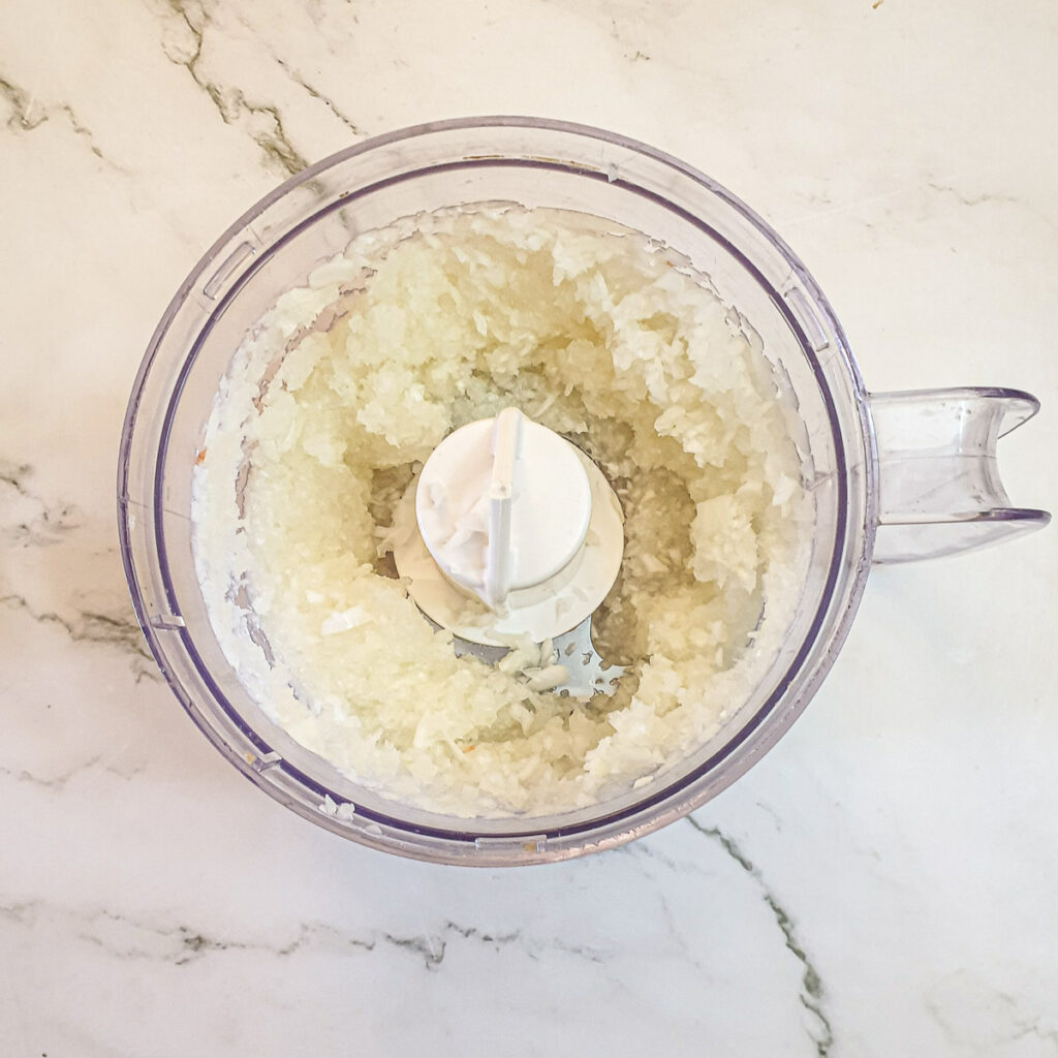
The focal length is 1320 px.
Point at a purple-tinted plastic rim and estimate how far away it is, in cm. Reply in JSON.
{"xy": [413, 175], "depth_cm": 34.0}
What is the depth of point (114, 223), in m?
0.381
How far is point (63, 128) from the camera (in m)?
0.384
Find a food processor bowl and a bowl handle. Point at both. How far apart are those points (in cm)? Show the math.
Food processor bowl: pixel (765, 302), depth ~ 33.7 cm
Bowl handle: pixel (945, 471), depth ~ 32.1 cm
Offset in the image plane ~ 6.0 cm
Depth offset = 33.7 - 32.1 = 1.6 cm
Distance = sqrt(offset in the image plane**2 + depth offset**2) = sqrt(6.0**2 + 1.6**2) = 6.2 cm
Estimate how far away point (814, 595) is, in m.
0.326
